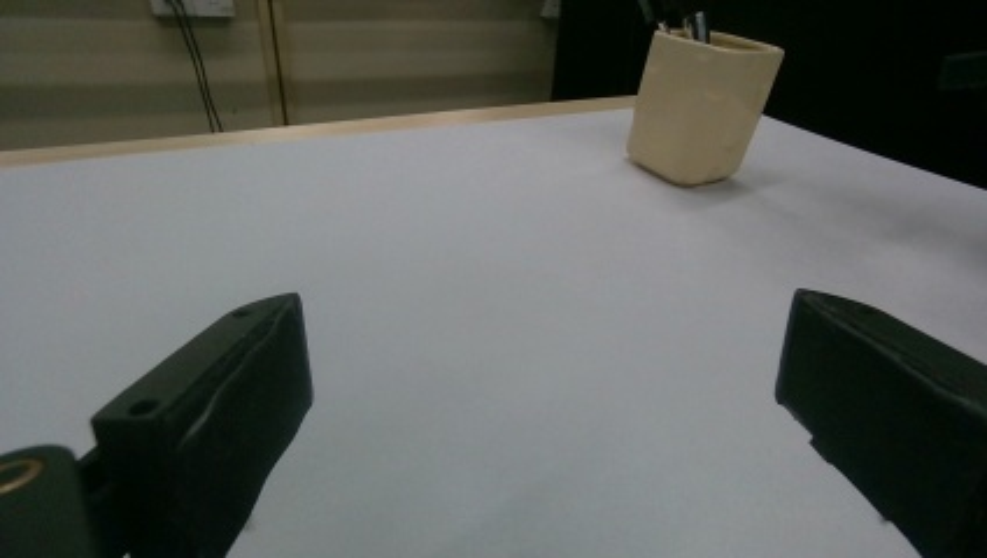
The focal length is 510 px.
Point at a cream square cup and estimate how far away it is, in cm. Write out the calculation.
Location: (701, 110)
Opposite edges: (638, 90), (754, 123)
Size in pixels = sqrt((754 - 638)^2 + (123 - 90)^2) = 121 px
Physical size ≈ 9.6 cm
Distance = focal length * physical size / size in pixels = 510 * 9.6 / 121 = 40.5 cm
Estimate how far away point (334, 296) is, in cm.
25.9
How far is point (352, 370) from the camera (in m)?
0.219
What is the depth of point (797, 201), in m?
0.424
